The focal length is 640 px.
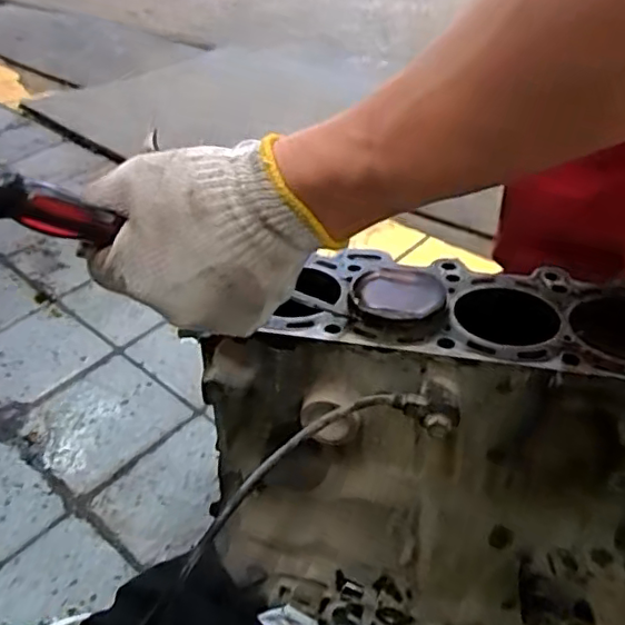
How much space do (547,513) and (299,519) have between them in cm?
17.8

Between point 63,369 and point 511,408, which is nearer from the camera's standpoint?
point 511,408

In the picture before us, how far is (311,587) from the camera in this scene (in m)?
0.506

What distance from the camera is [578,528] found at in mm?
456

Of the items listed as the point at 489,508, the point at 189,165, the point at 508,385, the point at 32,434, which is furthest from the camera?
the point at 32,434

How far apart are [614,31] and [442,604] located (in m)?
0.415

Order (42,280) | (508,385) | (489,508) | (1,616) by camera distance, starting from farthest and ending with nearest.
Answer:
(42,280)
(1,616)
(489,508)
(508,385)

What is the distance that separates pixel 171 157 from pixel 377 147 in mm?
117

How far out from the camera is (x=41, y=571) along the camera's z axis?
1.905 ft

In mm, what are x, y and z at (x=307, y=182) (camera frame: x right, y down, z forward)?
(-2, -61, 296)

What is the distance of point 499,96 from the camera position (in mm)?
232

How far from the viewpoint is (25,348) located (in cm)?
80.6

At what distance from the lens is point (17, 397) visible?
0.746 meters

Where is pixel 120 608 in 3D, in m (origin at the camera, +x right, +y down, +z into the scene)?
(-0.138, 0.211, 0.471)

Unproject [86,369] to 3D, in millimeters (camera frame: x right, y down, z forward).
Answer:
(-277, 69, 782)

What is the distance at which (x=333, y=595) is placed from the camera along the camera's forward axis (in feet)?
1.664

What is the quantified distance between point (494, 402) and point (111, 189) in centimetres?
27.4

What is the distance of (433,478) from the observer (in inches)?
18.96

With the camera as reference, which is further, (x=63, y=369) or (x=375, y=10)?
(x=375, y=10)

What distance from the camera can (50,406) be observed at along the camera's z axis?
28.92 inches

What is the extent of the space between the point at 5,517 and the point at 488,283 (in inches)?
19.63

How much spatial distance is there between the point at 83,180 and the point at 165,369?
0.597 m

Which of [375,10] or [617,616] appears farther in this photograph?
[375,10]
